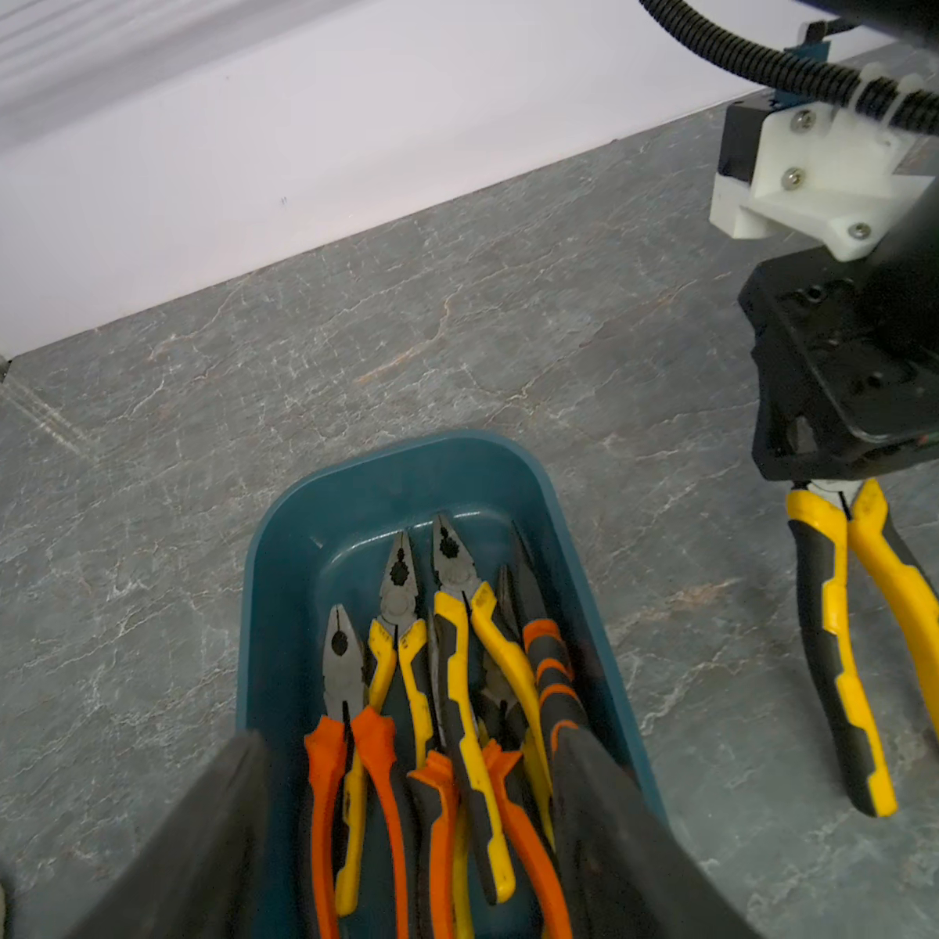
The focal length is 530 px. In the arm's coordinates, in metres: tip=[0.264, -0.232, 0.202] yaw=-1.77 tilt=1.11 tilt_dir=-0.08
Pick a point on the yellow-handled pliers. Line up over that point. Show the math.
Yellow-handled pliers: pixel (841, 513)
Where the gripper would land: (486, 821)
Error right in the picture ≈ 0.148 m
Error up in the picture ≈ 0.088 m
Picture right, in the arm's axes = (cos(yaw), sin(yaw)) = (cos(-1.77), sin(-1.77)) = (-0.198, -0.980)
Picture up, in the arm's axes = (-sin(yaw), cos(yaw)) = (0.980, -0.198)
Move = error right × picture right + error up × picture up = 0.148 × (-0.198, -0.980) + 0.088 × (0.980, -0.198) = (0.057, -0.162) m
Target = tip + move = (0.264, -0.232) + (0.057, -0.162) = (0.321, -0.394) m
Distance to move = √(0.057² + (-0.162)²) = 0.172 m
Lined up already (within 0.02 m)? 0.172 ≥ 0.02, so no
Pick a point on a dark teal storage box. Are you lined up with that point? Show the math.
Dark teal storage box: pixel (314, 565)
Where the gripper would land: (486, 821)
Error right in the picture ≈ -0.101 m
Error up in the picture ≈ 0.135 m
Picture right, in the arm's axes = (cos(yaw), sin(yaw)) = (cos(-1.77), sin(-1.77)) = (-0.198, -0.980)
Picture up, in the arm's axes = (-sin(yaw), cos(yaw)) = (0.980, -0.198)
Move = error right × picture right + error up × picture up = -0.101 × (-0.198, -0.980) + 0.135 × (0.980, -0.198) = (0.152, 0.072) m
Target = tip + move = (0.264, -0.232) + (0.152, 0.072) = (0.416, -0.160) m
Distance to move = √(0.152² + 0.072²) = 0.168 m
Lined up (within 0.02 m)? 0.168 ≥ 0.02, so no
